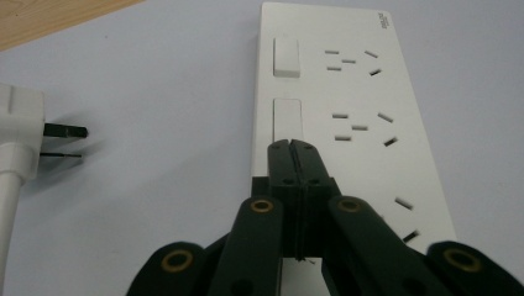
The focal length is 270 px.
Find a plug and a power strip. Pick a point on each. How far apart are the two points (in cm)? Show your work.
Plug: at (24, 127), depth ≈ 10.9 cm
Power strip: at (338, 101), depth ≈ 13.7 cm
Gap across the image ≈ 13.7 cm
Depth gap = 13.7 − 10.9 = 2.8 cm
Distance = √(gap across the image² + depth gap²) = √(13.7² + 2.8²) = 14.0 cm
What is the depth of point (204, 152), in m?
0.15
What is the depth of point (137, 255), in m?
0.12
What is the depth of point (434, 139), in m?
0.16
